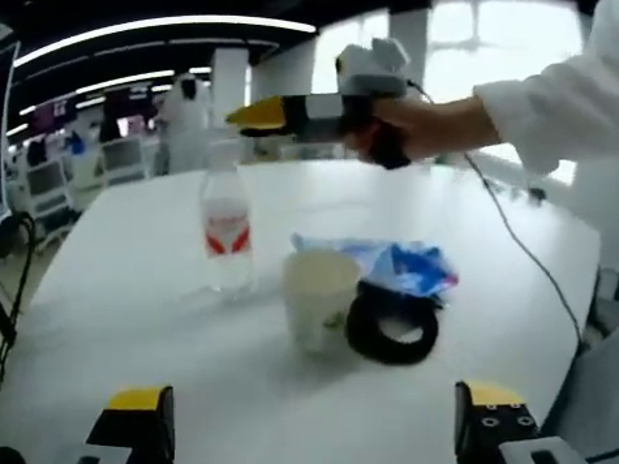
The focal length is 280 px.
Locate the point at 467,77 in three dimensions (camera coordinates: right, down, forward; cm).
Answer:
(153.7, -159.4, 211.7)

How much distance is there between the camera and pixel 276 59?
5.029 meters

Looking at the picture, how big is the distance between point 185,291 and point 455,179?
1.348 metres

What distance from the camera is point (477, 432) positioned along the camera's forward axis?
0.193 ft

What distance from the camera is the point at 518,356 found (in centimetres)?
23.2

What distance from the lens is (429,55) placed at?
240.0cm

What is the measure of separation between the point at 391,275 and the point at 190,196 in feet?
1.954

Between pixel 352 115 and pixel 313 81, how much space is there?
4.729 metres

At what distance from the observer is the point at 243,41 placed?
14.246 feet

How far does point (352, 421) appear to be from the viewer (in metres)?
0.177

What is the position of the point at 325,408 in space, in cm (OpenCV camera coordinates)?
(1.3, 14.0, 18.8)

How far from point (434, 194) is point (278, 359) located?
814 millimetres

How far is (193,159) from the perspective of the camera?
1.315 metres

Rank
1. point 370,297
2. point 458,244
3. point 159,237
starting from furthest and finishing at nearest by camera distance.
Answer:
point 458,244 → point 159,237 → point 370,297

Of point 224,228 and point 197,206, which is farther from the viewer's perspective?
point 197,206

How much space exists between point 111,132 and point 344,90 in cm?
263.4

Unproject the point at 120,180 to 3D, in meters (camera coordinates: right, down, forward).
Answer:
(-1.735, -0.540, 2.111)

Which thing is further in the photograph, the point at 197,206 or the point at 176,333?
the point at 197,206

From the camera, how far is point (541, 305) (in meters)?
0.323

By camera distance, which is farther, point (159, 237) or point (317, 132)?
point (159, 237)

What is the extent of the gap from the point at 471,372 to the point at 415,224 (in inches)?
15.71

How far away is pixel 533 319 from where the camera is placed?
0.291 metres

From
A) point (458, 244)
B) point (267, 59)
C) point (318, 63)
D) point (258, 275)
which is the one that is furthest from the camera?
point (267, 59)
